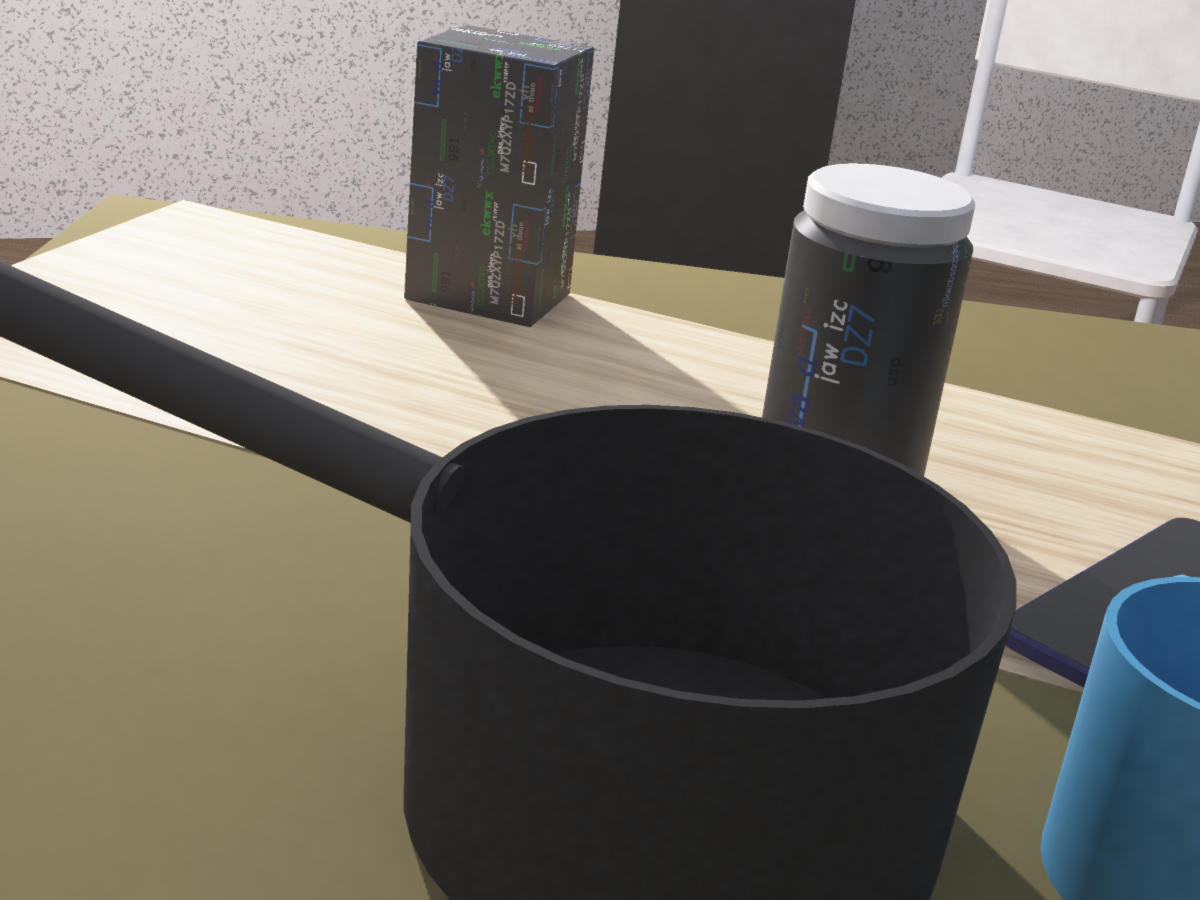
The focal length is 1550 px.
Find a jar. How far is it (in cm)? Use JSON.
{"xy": [871, 307], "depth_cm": 60.8}
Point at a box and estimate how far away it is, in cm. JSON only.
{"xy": [496, 172], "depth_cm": 79.1}
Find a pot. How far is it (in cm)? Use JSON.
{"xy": [647, 597], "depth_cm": 53.8}
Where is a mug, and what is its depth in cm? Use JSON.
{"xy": [1134, 756], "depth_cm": 42.2}
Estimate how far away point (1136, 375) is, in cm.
85.2
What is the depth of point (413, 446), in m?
0.462
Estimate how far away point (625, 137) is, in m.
3.230
